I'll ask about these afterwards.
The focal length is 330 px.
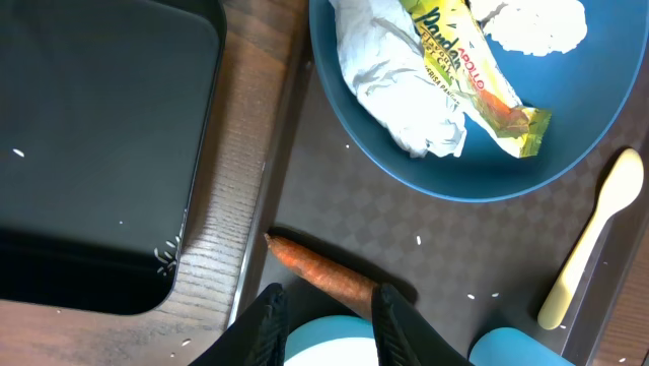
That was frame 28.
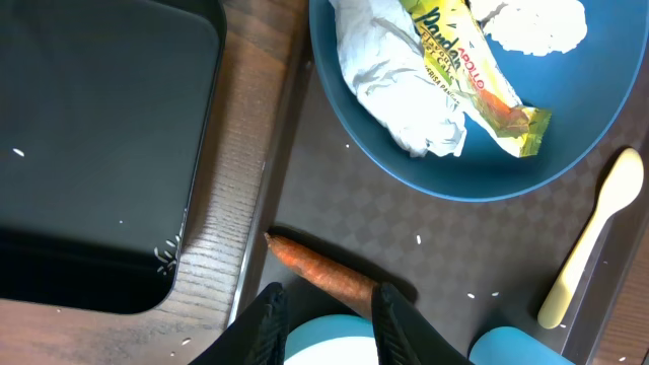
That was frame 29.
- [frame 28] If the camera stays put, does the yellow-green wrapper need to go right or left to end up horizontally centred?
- left
